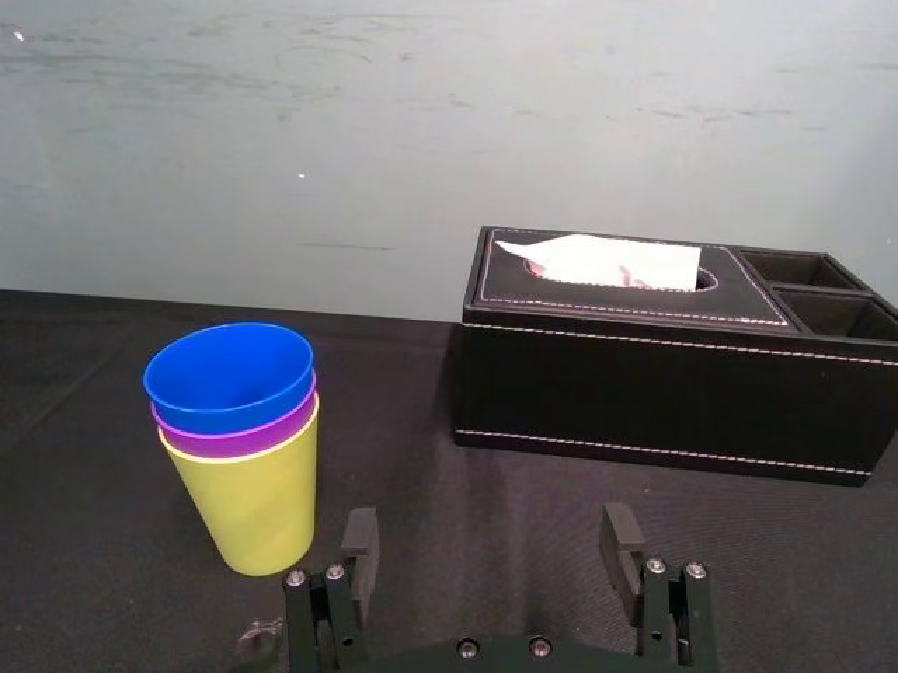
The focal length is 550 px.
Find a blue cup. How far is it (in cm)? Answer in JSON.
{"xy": [222, 379], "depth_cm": 25.0}
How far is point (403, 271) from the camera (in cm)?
72.9
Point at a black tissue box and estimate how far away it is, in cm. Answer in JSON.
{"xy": [759, 372], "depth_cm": 28.4}
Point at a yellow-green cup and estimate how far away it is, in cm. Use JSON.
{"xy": [254, 498], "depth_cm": 22.1}
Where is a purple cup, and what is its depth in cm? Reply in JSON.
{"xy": [232, 445], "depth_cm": 20.3}
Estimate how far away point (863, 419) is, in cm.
29.3
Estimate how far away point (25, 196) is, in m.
0.734
